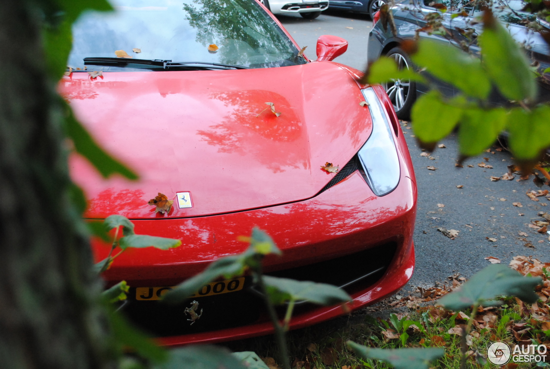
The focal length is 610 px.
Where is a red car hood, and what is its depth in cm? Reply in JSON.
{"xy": [215, 136], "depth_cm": 288.9}
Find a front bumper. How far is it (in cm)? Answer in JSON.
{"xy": [304, 249], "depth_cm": 249.1}
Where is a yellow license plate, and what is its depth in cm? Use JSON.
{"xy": [200, 293], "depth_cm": 242.3}
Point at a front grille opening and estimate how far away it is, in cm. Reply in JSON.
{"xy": [251, 300], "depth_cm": 255.0}
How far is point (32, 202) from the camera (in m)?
1.055
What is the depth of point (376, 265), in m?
2.780
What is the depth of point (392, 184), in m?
2.806
